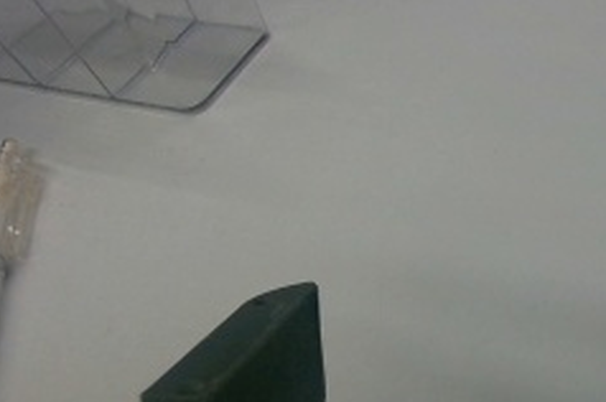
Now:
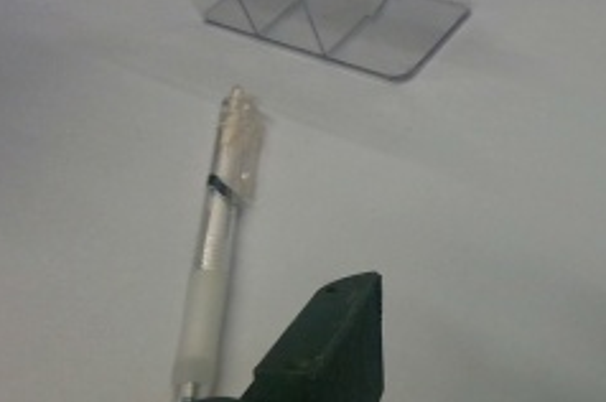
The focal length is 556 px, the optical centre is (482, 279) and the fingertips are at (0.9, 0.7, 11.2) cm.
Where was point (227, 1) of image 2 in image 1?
[2, 58]
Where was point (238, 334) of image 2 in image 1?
out of view
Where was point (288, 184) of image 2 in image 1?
[66, 235]
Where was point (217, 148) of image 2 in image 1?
out of view
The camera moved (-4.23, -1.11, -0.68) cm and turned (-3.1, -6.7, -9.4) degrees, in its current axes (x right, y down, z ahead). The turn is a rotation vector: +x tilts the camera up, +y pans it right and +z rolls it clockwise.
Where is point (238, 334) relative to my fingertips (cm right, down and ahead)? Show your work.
Same point in image 1: out of view, so can't triangulate
Depth ≈ 17.6 cm
Right of the camera = (x − centre x) × depth / focal length = (238 − 482) × 17.6 / 556 = -7.7 cm
Down from the camera = (y − centre y) × depth / focal length = (334 − 279) × 17.6 / 556 = 1.7 cm
From the fingertips = (right, down, depth) − fingertips = (-7.7, 1.7, 17.6) − (0.9, 0.7, 11.2) = (-8.6, 1.0, 6.4) cm
If I closed now, would that point be between the fingertips? no
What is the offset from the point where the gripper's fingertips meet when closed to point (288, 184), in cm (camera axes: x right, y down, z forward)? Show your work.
Same point in image 1: (66, 235)
Lens distortion: small
Corrected for the turn = (66, 235) rotated by (3.1, 6.7, 9.4) degrees = (170, 151)
Parallax in x = 170 − 288 = -118 px
Pixels from centre = 170 − 482 = -312 px
Depth = (focal length × move right − pixels from centre × move ahead) / parallax = (556 × (-4.23) − (-312) × (-0.68)) / (-118) = (-2351.88 − 212.16) / (-118) = -2564.04 / (-118) = 21.7 cm
Right of the camera = (x − centre x) × depth / focal length = (288 − 482) × 21.7 / 556 = -7.6 cm
Down from the camera = (y − centre y) × depth / focal length = (184 − 279) × 21.7 / 556 = -3.7 cm
From the fingertips = (right, down, depth) − fingertips = (-7.6, -3.7, 21.7) − (0.9, 0.7, 11.2) = (-8.5, -4.4, 10.5) cm
If I closed now, would that point be between the fingertips? no
